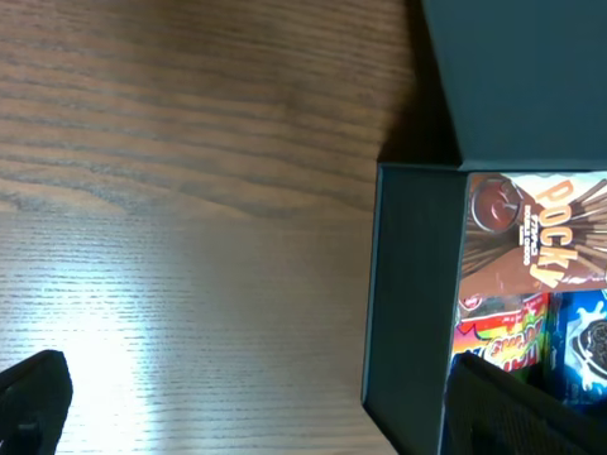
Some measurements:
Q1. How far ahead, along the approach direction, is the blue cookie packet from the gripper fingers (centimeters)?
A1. 15

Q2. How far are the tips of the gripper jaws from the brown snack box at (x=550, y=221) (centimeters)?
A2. 23

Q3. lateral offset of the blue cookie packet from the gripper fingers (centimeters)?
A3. right: 23

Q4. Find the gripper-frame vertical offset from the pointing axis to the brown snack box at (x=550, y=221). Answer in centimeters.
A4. down: 3

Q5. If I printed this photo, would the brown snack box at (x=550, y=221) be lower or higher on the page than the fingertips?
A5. higher

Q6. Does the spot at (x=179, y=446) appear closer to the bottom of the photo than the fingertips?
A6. yes

